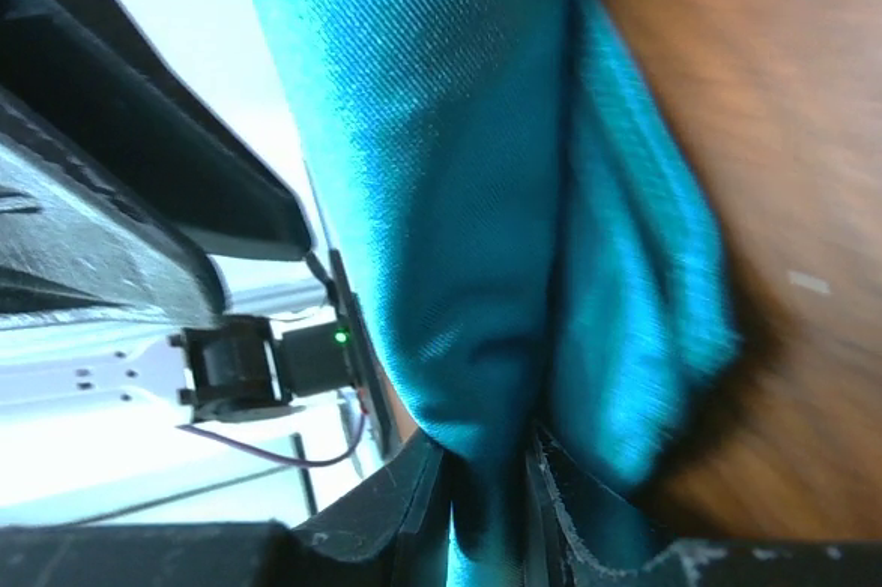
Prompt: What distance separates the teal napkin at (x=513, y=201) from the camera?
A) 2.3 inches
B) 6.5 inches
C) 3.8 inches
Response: C) 3.8 inches

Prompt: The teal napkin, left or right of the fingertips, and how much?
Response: Right: 0.2 inches.

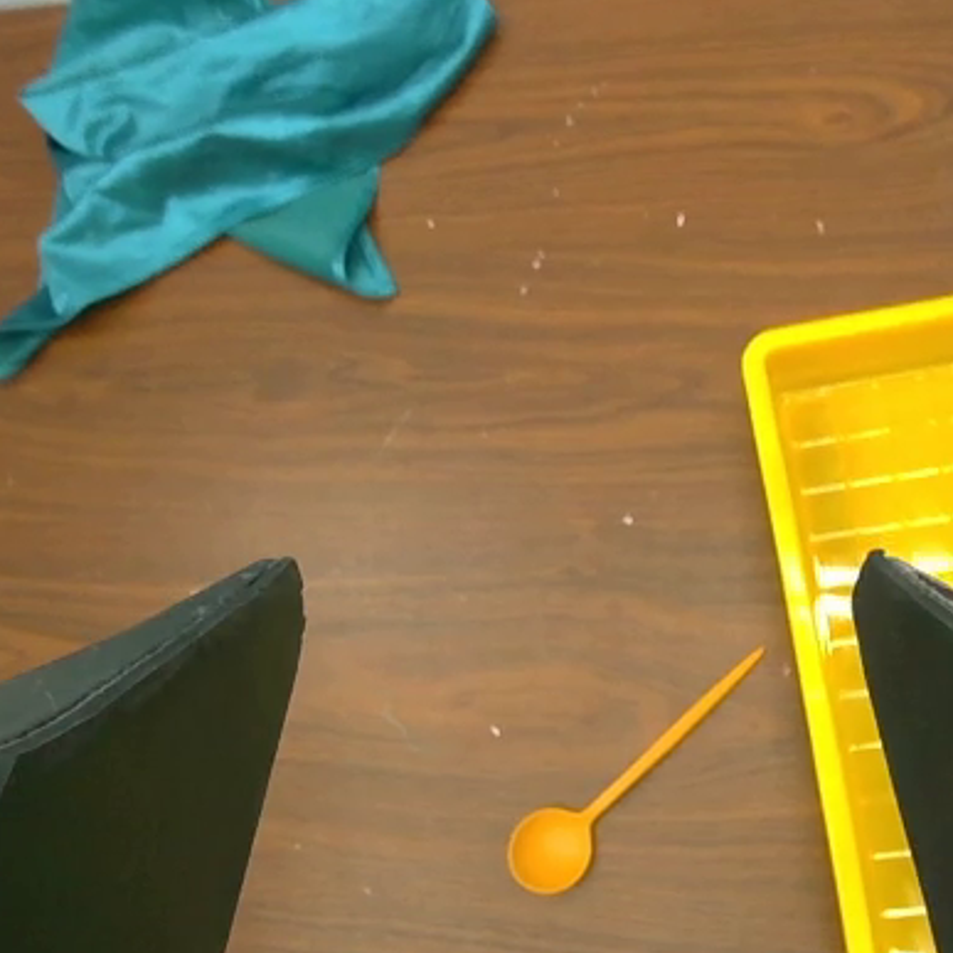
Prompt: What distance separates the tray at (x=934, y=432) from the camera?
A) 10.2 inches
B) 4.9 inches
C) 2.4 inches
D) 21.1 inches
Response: D) 21.1 inches

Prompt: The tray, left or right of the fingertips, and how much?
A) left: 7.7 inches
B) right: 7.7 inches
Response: B) right: 7.7 inches

